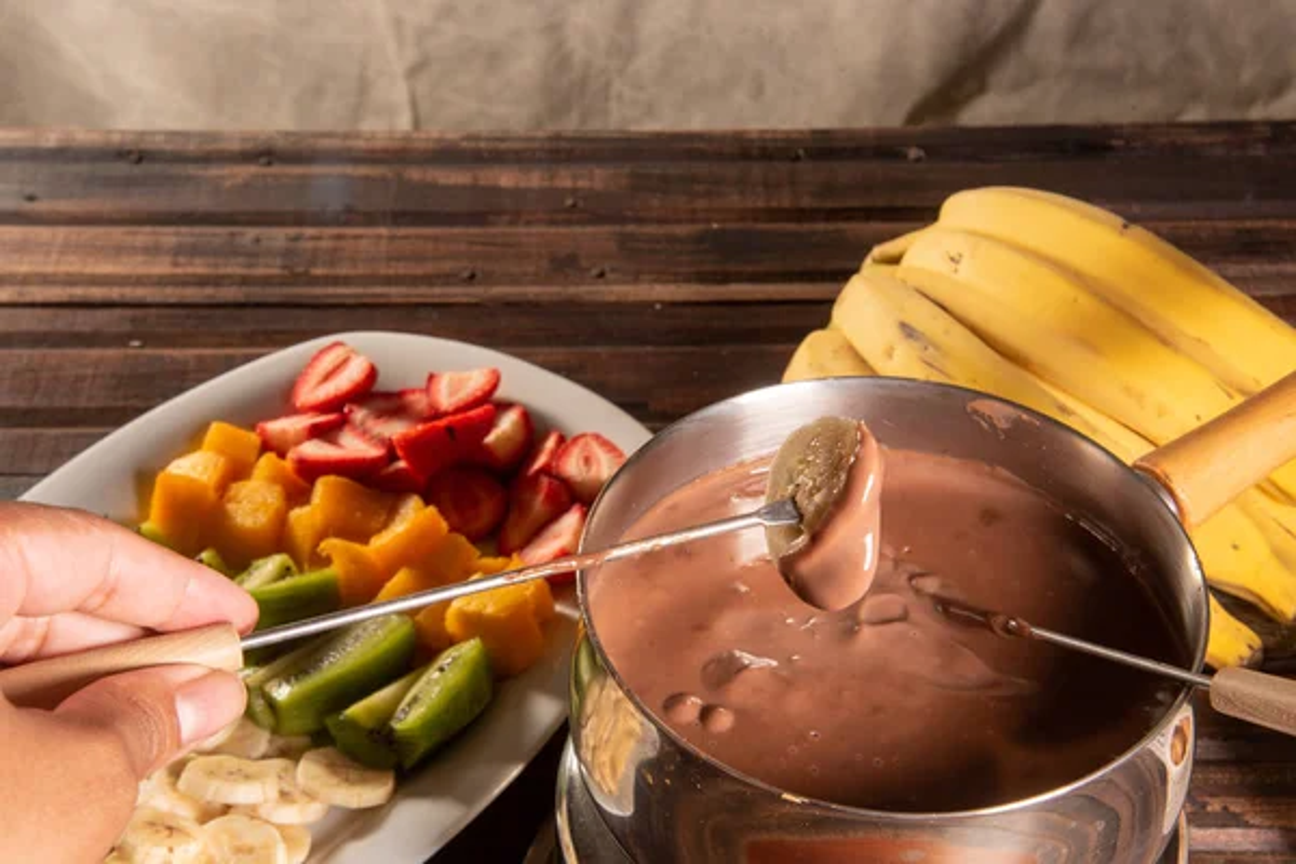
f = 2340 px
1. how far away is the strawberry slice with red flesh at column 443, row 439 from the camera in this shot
78.6 cm
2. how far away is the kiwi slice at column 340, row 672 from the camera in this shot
71.2 cm
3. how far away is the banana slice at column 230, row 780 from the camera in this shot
69.1 cm
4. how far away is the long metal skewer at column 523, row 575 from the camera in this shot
55.5 cm
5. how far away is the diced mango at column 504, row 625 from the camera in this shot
71.5 cm
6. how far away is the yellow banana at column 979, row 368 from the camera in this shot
73.2 cm
